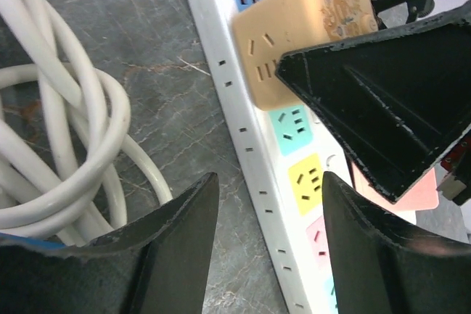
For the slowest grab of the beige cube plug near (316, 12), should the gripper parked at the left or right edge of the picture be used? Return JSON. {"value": "left"}
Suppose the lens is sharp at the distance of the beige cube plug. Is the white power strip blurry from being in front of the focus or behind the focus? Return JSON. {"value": "behind the focus"}
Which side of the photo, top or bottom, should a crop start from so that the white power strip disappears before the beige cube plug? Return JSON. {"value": "bottom"}
